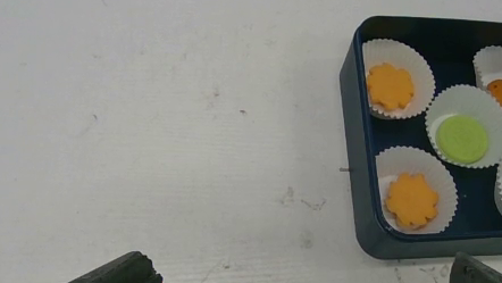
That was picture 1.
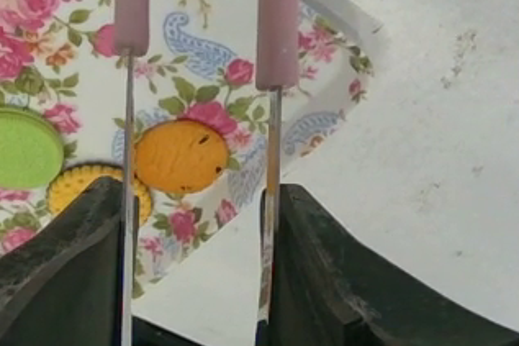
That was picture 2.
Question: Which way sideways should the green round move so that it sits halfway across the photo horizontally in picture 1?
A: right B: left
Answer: B

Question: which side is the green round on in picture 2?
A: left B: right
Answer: A

